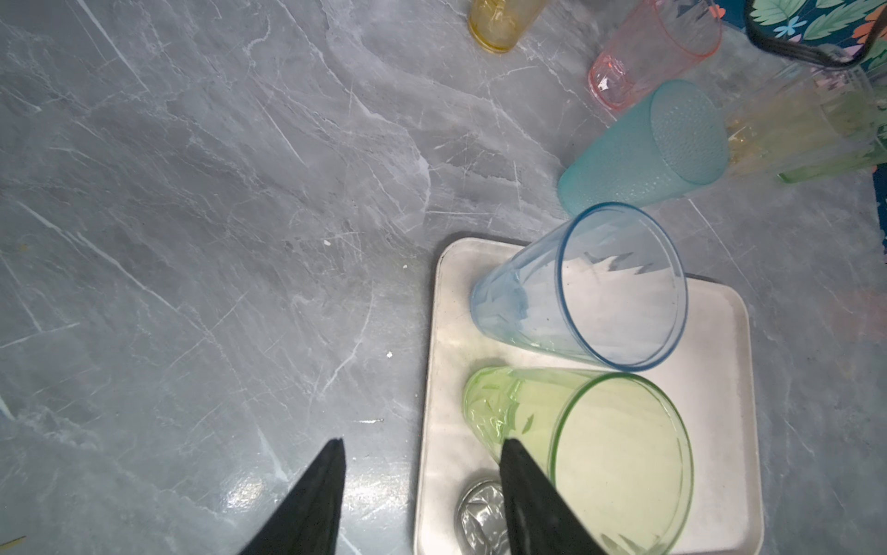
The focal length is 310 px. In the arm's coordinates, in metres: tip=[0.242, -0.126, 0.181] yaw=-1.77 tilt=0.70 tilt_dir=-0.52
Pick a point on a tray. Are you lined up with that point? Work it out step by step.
Tray: at (703, 376)
Where the gripper would land if lowered straight down: (368, 388)
Error right in the image ≈ 0.373 m
Error up in the image ≈ -0.002 m
Image right, in the arm's axes = (cos(yaw), sin(yaw)) = (cos(-1.77), sin(-1.77)) = (-0.198, -0.980)
Image up, in the arm's axes = (-sin(yaw), cos(yaw)) = (0.980, -0.198)
Move = error right × image right + error up × image up = 0.373 × (-0.198, -0.980) + (-0.002) × (0.980, -0.198) = (-0.076, -0.365) m
Goal = tip + move = (0.242, -0.126) + (-0.076, -0.365) = (0.166, -0.491) m
Length of the move = √((-0.076)² + (-0.365)²) = 0.373 m
Lined up (within 0.02 m)? 0.373 ≥ 0.02, so no
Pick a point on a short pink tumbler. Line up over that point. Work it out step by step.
Short pink tumbler: at (666, 37)
Where the gripper would land if lowered straight down: (368, 388)
Error right in the image ≈ 0.249 m
Error up in the image ≈ 0.286 m
Image right, in the arm's axes = (cos(yaw), sin(yaw)) = (cos(-1.77), sin(-1.77)) = (-0.198, -0.980)
Image up, in the arm's axes = (-sin(yaw), cos(yaw)) = (0.980, -0.198)
Move = error right × image right + error up × image up = 0.249 × (-0.198, -0.980) + 0.286 × (0.980, -0.198) = (0.231, -0.301) m
Goal = tip + move = (0.242, -0.126) + (0.231, -0.301) = (0.473, -0.427) m
Length of the move = √(0.231² + (-0.301)²) = 0.379 m
Lined up to begin with (within 0.02 m)? 0.379 ≥ 0.02, so no
